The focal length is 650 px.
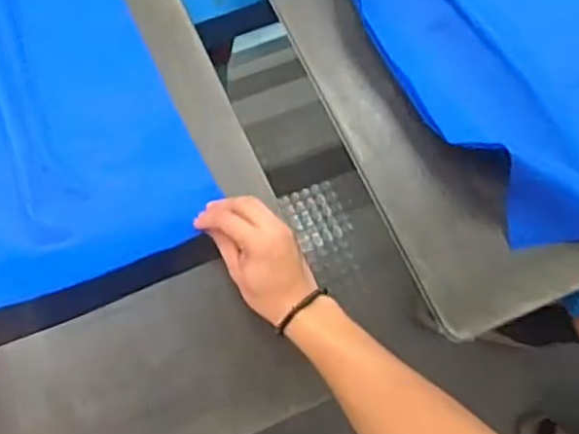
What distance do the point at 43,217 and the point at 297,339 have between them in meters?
0.27

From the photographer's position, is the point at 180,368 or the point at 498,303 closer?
the point at 180,368

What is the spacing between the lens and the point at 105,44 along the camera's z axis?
71.0 cm

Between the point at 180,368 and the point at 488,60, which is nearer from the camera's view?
the point at 180,368

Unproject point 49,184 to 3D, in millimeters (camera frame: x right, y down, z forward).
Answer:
(-248, -33, 631)

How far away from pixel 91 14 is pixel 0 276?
1.077ft

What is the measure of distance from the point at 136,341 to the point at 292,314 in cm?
16.3

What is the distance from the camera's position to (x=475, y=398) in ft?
5.29

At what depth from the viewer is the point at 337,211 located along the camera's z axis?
5.230 feet

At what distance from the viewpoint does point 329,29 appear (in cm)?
79.0

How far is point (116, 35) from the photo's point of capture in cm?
71.8

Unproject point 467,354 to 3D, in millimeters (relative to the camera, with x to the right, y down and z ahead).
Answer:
(384, 308, 1593)

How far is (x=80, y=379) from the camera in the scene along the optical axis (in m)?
0.62

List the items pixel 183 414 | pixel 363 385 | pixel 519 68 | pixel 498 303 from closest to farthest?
pixel 363 385 < pixel 183 414 < pixel 498 303 < pixel 519 68

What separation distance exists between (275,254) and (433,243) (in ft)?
0.70

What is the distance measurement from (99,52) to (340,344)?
16.26 inches

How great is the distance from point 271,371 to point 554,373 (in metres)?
1.01

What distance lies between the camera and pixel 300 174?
5.226 feet

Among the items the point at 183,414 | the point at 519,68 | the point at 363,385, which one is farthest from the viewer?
the point at 519,68

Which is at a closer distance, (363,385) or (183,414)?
(363,385)

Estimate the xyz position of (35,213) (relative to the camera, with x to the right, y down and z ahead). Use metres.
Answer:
(-0.256, -0.003, 0.615)

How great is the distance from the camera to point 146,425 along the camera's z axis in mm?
625

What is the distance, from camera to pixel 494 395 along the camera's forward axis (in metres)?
1.60
